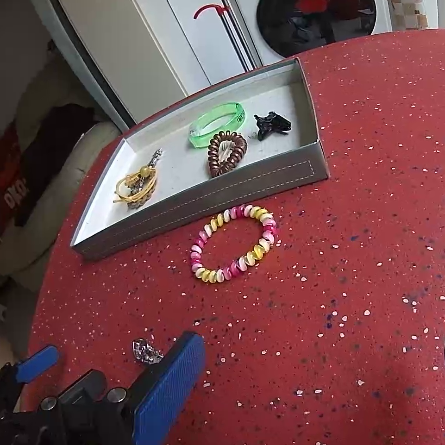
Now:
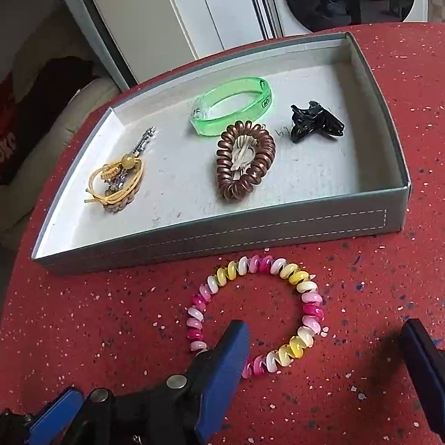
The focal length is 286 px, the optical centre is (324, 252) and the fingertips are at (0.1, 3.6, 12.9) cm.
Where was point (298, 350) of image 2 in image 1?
[260, 254]
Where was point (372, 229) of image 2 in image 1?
[307, 178]
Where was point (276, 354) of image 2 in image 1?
[245, 258]
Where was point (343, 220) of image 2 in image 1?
[284, 173]
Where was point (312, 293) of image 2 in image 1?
[269, 219]
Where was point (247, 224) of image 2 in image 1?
[226, 184]
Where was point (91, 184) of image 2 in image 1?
[117, 188]
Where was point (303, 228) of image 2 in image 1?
[261, 182]
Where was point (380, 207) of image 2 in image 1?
[305, 159]
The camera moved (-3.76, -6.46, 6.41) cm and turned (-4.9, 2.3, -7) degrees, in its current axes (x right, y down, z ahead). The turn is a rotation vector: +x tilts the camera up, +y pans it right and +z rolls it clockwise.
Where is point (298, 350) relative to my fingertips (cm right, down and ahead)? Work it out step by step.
Same point in image 1: (260, 254)
Lens distortion: small
With the camera's turn undone = (260, 254) rotated by (4.9, -2.3, 7) degrees = (249, 221)
Shift in y = 221 - 350 = -129 px
Pixels from centre = 221 - 252 = -31 px
Depth = (focal length * move down - pixels from centre * move ahead) / shift = (286 * (-6.46) - (-31) * 6.41) / (-129) = (-1847.56 - (-198.71)) / (-129) = -1648.85 / (-129) = 12.8 cm
Right of the camera ~ -1.2 cm
Down from the camera ~ 4.6 cm
From the fingertips = (right, down, depth) - fingertips = (-1.2, 4.6, 12.8) - (0.1, 3.6, 12.9) = (-1.3, 1.0, -0.1) cm
If I closed now, would that point be between the fingertips? yes
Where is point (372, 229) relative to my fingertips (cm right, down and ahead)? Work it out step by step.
Same point in image 1: (307, 178)
Lens distortion: small
With the camera's turn undone = (307, 178) rotated by (4.9, -2.3, 7) degrees = (306, 149)
Shift in y = 149 - 229 = -80 px
Pixels from centre = 149 - 252 = -103 px
Depth = (focal length * move down - pixels from centre * move ahead) / shift = (286 * (-6.46) - (-103) * 6.41) / (-80) = (-1847.56 - (-660.23)) / (-80) = -1187.33 / (-80) = 14.8 cm
Right of the camera = (x - centre x) * depth / focal length = (372 - 324) * 14.8 / 286 = 2.5 cm
Down from the camera = (y - centre y) * depth / focal length = (229 - 252) * 14.8 / 286 = -1.2 cm
From the fingertips = (right, down, depth) - fingertips = (2.5, -1.2, 14.8) - (0.1, 3.6, 12.9) = (2.4, -4.8, 1.9) cm
If I closed now, would that point be between the fingertips? no
